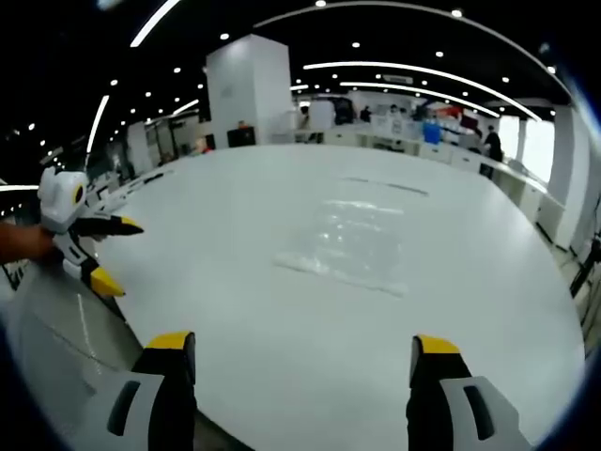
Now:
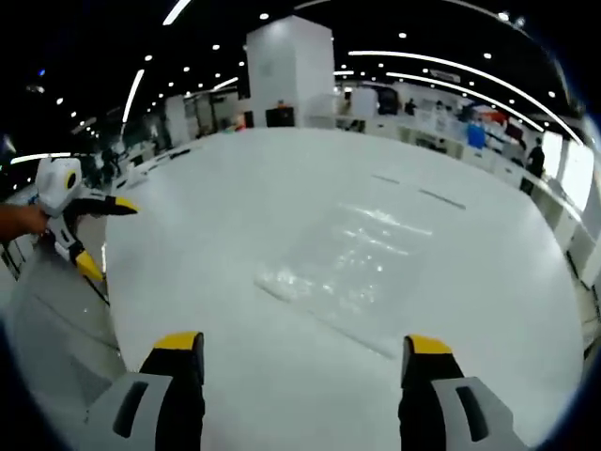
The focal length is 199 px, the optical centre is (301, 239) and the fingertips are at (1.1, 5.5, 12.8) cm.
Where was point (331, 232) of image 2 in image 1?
[316, 228]
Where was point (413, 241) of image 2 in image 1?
[391, 229]
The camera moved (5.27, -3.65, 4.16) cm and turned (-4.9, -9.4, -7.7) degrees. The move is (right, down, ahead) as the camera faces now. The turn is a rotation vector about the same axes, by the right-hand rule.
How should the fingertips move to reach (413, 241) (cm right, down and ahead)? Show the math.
Match in image 1: (391, 229)
Lens distortion: too large to triangulate
Estimated depth ≈ 25.8 cm
Right of the camera ≈ 16.4 cm
Down from the camera ≈ 0.4 cm
Offset = (right, down, depth) - fingertips = (16.4, 0.4, 25.8) - (1.1, 5.5, 12.8) = (15.3, -5.1, 13.0) cm
Would closing now pinch that exact spot? no
